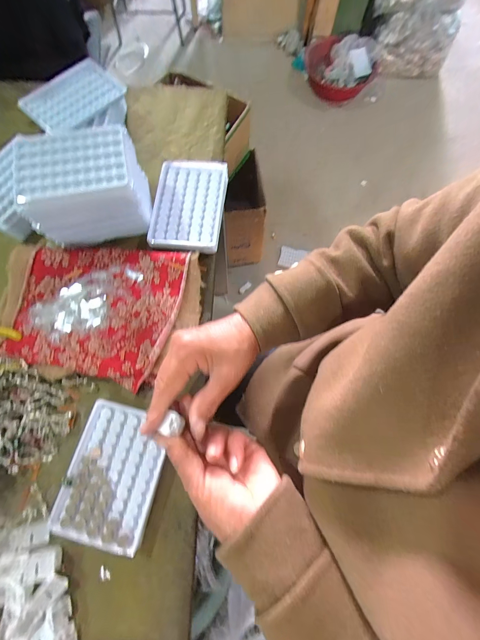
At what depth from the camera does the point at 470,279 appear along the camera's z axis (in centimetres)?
16.2

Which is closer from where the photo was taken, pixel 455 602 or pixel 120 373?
pixel 455 602

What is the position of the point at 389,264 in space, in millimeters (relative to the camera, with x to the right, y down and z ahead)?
(155, -58, 292)

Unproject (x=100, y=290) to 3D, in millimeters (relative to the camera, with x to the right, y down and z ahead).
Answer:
(-178, -37, 357)

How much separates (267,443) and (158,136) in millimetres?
478

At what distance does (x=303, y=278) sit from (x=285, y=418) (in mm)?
186

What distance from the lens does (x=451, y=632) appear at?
0.458 ft

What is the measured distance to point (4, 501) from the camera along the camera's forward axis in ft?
0.986

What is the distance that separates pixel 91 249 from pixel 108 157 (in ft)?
0.383

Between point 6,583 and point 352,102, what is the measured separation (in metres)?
1.860

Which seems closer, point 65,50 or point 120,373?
point 120,373

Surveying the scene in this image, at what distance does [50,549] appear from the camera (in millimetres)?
283

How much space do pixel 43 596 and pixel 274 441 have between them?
0.267 metres

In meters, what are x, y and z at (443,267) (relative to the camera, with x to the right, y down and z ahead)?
(0.124, -0.032, 0.171)

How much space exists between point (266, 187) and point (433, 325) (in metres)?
1.120

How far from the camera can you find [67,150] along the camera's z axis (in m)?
0.313

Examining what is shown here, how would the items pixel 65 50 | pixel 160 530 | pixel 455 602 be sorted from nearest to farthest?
pixel 455 602 < pixel 160 530 < pixel 65 50

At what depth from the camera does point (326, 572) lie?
197 mm

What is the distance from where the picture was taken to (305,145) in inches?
44.40

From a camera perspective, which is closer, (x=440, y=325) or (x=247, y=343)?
(x=440, y=325)

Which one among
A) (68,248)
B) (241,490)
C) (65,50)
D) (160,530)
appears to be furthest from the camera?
(65,50)

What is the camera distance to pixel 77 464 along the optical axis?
11.64 inches

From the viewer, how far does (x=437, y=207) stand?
240mm
